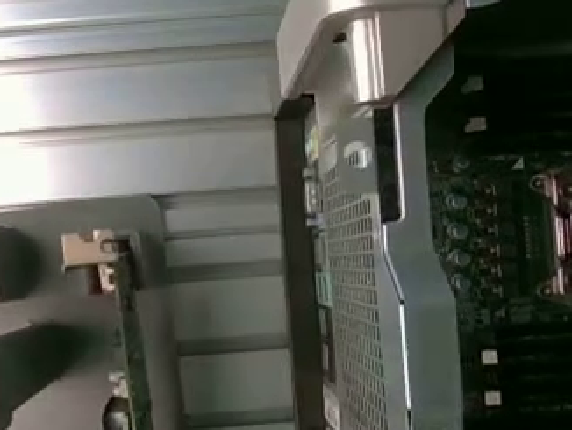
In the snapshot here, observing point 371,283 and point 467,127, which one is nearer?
point 371,283

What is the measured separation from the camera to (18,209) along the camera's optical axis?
14.10 inches

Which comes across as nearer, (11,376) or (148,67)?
(11,376)

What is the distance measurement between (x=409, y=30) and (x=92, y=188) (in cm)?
20.8

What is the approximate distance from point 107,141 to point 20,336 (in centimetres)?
11.8

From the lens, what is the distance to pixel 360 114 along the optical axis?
0.240 m

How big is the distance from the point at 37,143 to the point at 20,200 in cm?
3.3

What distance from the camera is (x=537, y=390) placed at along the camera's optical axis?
365 mm

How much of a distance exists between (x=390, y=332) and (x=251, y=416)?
0.555 feet

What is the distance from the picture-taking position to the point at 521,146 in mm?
373

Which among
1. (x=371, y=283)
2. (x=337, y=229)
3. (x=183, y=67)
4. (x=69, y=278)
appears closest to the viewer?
(x=371, y=283)

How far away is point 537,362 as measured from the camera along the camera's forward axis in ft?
1.198

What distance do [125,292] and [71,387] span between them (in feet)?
0.299

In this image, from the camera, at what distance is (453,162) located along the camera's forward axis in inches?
14.49

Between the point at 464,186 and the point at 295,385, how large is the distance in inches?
5.28

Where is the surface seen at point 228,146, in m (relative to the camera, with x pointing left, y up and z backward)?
(0.031, 0.037, -0.374)

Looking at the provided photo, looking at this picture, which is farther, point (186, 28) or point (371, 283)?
point (186, 28)

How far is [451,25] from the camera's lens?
21.8cm

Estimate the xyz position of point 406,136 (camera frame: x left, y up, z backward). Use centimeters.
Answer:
(-3.8, 2.5, -22.8)

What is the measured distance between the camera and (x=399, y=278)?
21.5cm

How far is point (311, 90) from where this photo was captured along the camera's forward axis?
31.1 cm

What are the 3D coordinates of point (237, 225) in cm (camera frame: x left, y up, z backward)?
(2.7, -0.6, -37.2)

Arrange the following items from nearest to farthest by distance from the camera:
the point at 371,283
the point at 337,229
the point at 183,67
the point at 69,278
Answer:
the point at 371,283 < the point at 337,229 < the point at 69,278 < the point at 183,67
